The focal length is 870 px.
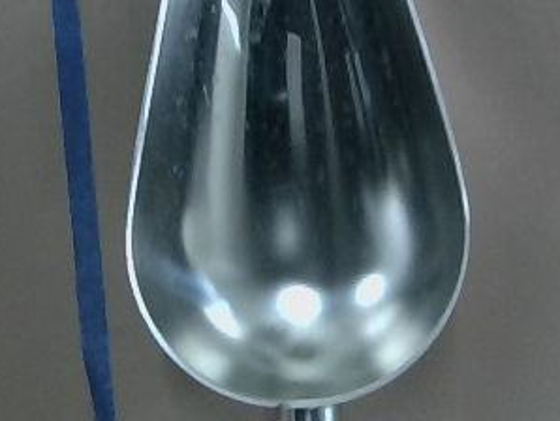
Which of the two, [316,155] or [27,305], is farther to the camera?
[27,305]

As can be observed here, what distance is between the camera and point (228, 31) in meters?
0.269

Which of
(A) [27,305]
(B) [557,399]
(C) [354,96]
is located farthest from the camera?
(A) [27,305]

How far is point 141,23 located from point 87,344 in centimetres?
11.1

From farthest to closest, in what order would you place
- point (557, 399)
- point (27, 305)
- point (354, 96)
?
1. point (27, 305)
2. point (557, 399)
3. point (354, 96)

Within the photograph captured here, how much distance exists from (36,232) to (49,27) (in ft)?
0.231

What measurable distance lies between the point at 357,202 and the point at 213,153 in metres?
0.047

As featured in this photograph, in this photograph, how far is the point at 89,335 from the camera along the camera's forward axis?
1.001 ft

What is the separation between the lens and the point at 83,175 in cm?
29.9

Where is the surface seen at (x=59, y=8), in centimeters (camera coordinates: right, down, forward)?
(-7.5, -6.9, 29.4)

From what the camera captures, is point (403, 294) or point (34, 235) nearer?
point (403, 294)

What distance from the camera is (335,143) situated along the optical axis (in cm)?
26.6

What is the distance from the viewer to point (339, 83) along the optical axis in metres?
0.265

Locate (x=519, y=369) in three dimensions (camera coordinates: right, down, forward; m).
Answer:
(0.078, 0.051, 0.286)

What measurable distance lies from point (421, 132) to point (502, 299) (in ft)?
0.204

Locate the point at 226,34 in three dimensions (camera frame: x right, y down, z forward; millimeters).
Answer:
(-17, -55, 269)

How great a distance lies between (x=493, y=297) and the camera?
0.285 m

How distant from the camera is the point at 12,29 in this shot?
0.974 feet

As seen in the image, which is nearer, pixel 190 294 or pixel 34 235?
pixel 190 294

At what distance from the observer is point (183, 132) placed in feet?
0.897

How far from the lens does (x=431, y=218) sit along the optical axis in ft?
0.882

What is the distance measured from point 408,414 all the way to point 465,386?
0.068 ft

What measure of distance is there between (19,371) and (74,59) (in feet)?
0.357
